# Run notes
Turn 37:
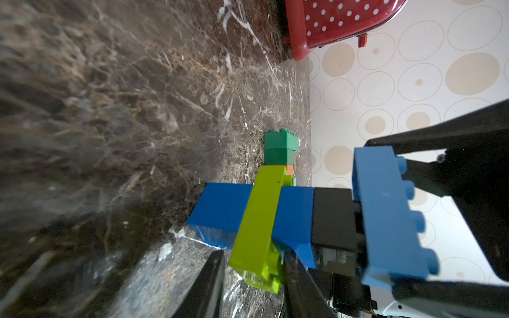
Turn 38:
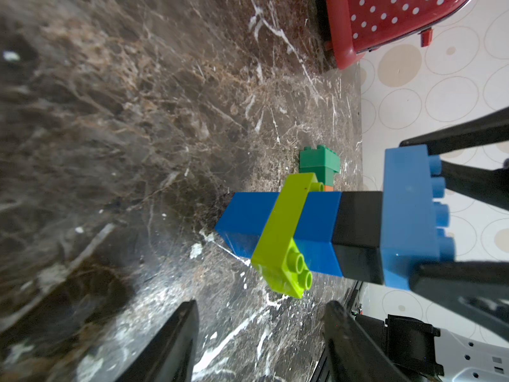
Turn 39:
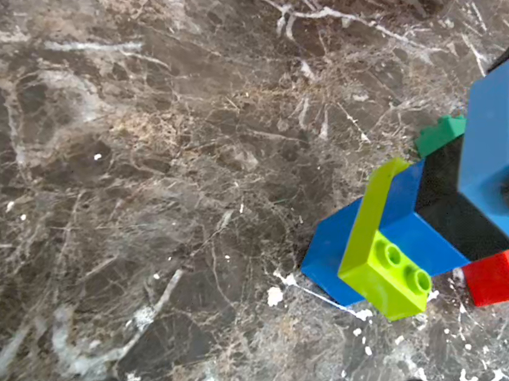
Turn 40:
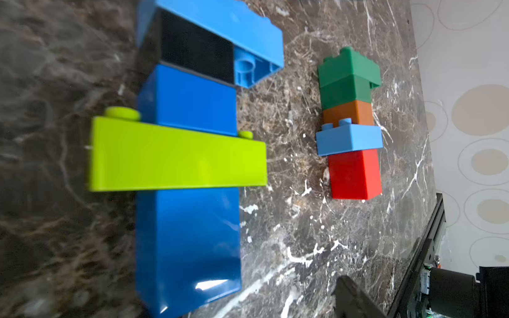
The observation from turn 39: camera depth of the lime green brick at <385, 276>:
6.4 inches
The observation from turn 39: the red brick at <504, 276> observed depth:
10.0 inches
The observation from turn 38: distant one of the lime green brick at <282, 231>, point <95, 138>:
the lime green brick at <282, 231>
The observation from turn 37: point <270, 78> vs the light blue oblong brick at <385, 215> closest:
the light blue oblong brick at <385, 215>
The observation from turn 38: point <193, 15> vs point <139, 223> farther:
point <193, 15>
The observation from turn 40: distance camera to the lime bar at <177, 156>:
2.8 inches
